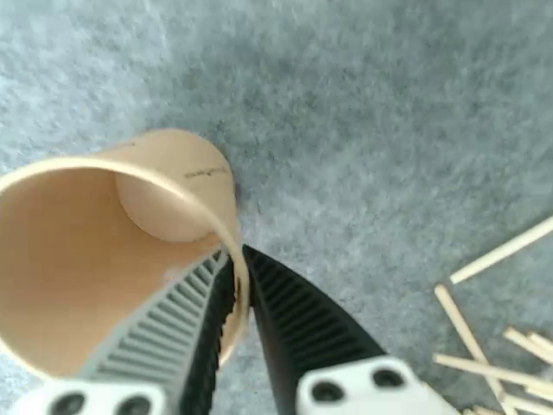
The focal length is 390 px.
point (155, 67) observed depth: 16.2 cm
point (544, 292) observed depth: 20.1 cm
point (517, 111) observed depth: 17.0 cm
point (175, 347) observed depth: 8.7 cm
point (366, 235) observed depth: 18.9 cm
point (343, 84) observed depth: 16.5 cm
